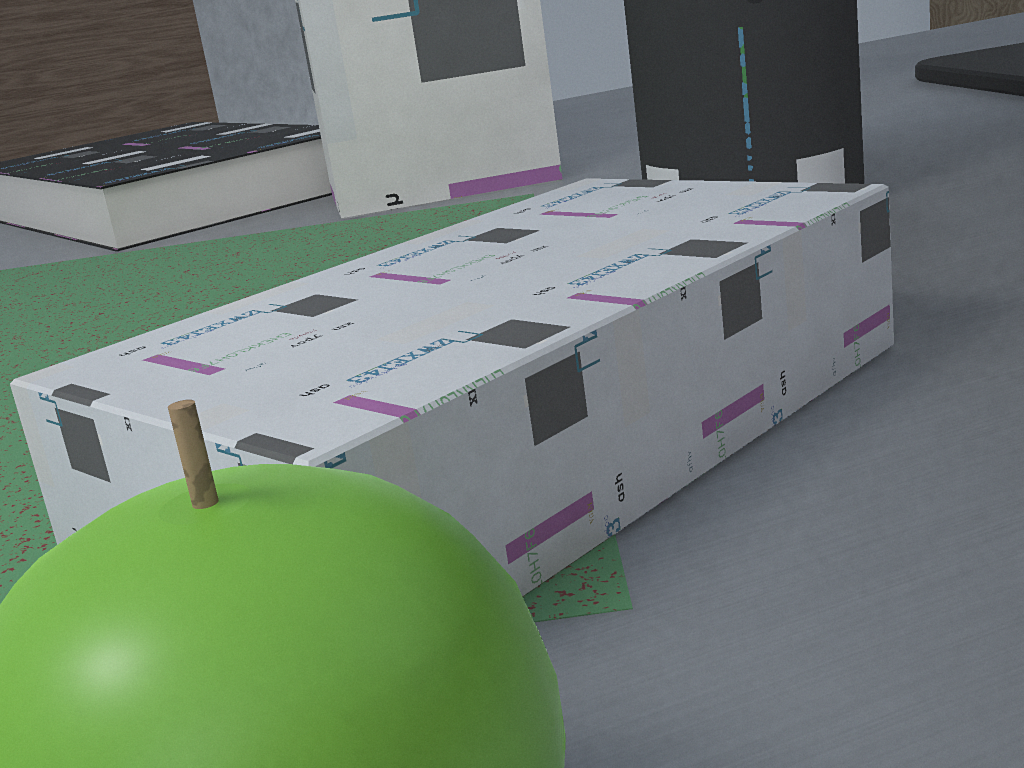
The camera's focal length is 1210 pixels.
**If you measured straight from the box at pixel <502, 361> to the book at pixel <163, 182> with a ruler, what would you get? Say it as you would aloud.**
forty-one centimetres

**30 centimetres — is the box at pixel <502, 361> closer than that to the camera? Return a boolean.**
true

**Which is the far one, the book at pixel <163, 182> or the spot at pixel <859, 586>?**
the book at pixel <163, 182>

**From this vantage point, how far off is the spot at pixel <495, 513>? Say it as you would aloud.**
nineteen centimetres

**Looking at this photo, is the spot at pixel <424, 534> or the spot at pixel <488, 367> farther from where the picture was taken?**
the spot at pixel <488, 367>

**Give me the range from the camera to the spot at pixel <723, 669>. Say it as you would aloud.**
eighteen centimetres

